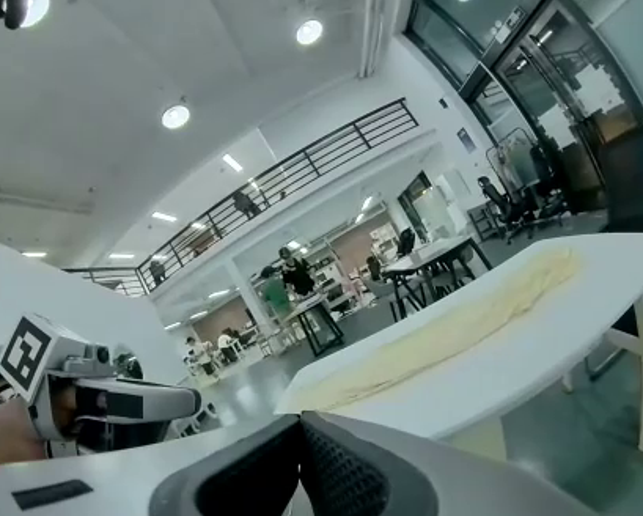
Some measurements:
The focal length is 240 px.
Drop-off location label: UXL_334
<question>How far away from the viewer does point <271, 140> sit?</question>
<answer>approximately 5.60 meters</answer>
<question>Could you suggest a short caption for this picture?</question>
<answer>Pale yellow cloth on a white table in a bright workspace</answer>
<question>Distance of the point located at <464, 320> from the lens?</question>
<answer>approximately 0.60 meters</answer>
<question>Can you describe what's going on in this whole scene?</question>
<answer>A gripper's dark jaws are at the bottom of the view, facing a white table with a long strip of pale yellow fabric on it. On the left is another device with a black and white square marker. Behind them is a large bright workspace with tables, people and an upper level with a black railing.</answer>
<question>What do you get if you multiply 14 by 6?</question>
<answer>84</answer>
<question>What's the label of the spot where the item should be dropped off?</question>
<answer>UXL_334</answer>
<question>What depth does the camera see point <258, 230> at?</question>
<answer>approximately 5.07 meters</answer>
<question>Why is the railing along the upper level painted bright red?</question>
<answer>The railing along the upper level is actually black, not red.</answer>
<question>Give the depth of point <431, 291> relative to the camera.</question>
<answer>approximately 1.91 meters</answer>
